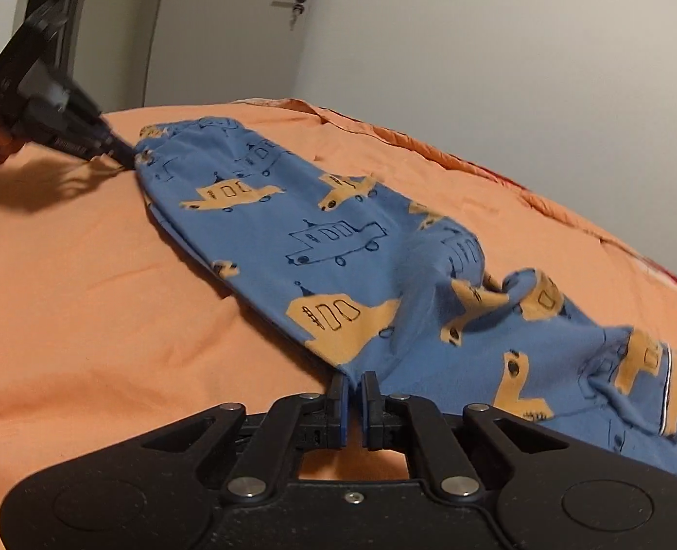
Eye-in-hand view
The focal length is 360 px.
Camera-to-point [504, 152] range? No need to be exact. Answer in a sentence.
The camera's distance to point [504, 152] comes out to 1.4 metres.
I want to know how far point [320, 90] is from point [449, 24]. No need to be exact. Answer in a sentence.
The actual distance between point [320, 90] and point [449, 24] is close to 0.7 metres.
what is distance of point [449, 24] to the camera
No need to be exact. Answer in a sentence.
From where the picture was taken, point [449, 24] is about 1.2 metres away.
